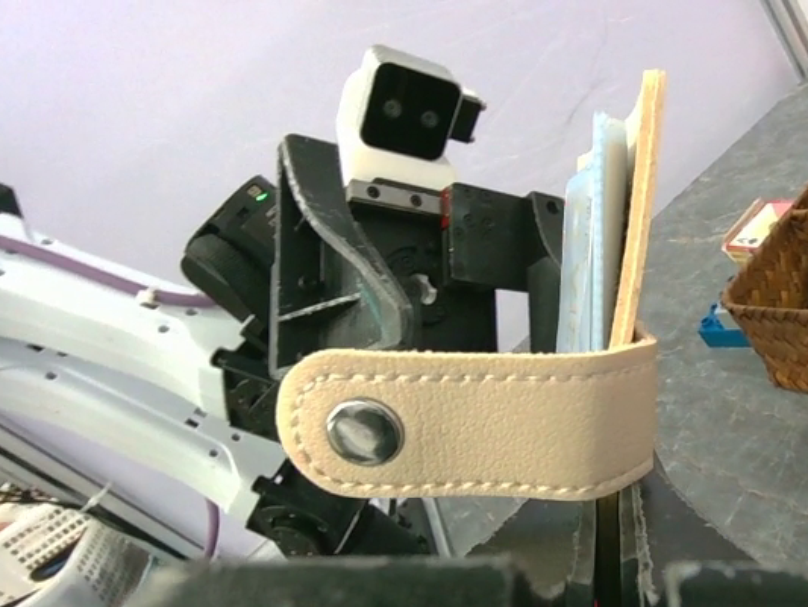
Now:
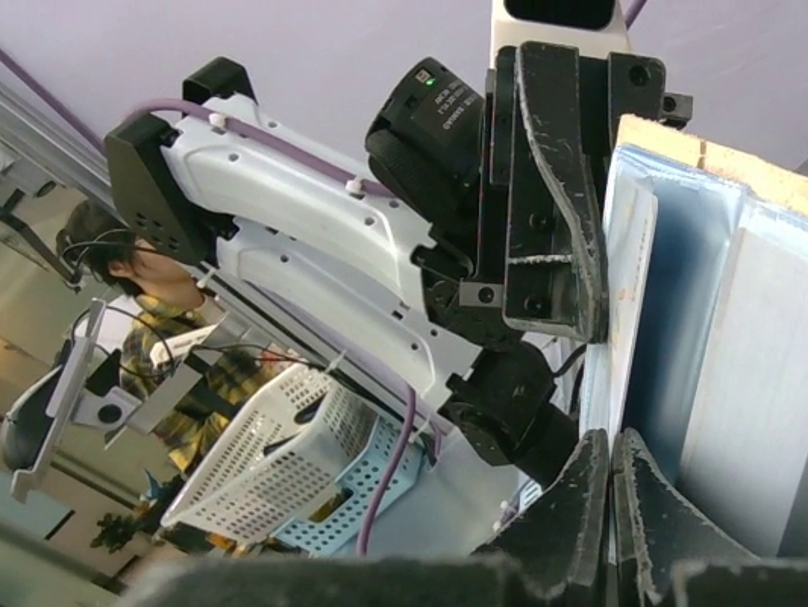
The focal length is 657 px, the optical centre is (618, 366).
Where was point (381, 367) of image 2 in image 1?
[157, 497]
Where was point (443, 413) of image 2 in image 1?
[251, 525]
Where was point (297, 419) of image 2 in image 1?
[34, 576]
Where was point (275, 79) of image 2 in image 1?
[33, 186]
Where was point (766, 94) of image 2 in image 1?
hidden
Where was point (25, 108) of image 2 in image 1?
out of view
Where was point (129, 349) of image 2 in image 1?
out of view
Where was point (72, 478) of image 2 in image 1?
out of view
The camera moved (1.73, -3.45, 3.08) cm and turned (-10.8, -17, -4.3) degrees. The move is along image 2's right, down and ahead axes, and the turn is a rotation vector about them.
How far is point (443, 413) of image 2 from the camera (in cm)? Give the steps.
Same point in image 1: (251, 525)
Lens distortion: small
Without the rotation = (251, 525) rotated by (10.8, 17, 4.3) degrees = (477, 370)
Parallax in y = 370 - 413 = -43 px
Pixels from centre = 370 - 366 = 4 px
Depth = (focal length * move down - pixels from centre * move ahead) / parallax = (657 * (-3.45) - 4 * 3.08) / (-43) = (-2266.65 - 12.32) / (-43) = -2278.97 / (-43) = 53.0 cm
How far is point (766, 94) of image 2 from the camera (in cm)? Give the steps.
Same point in image 1: hidden, so can't triangulate
Depth ≈ 74.2 cm
